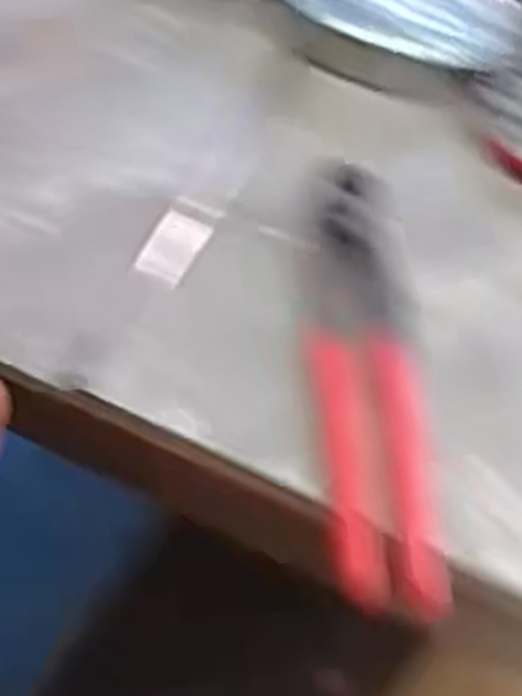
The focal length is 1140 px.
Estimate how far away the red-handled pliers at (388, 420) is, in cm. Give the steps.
Opposite edges: (344, 164), (411, 613)
Physical size across the view ≈ 18.2 cm
Size in the image = √((411 - 344)² + (613 - 164)²) = 454 px
Distance from the camera = focal length · physical size / size in the image = 1140 · 18.2 / 454 = 45.7 cm
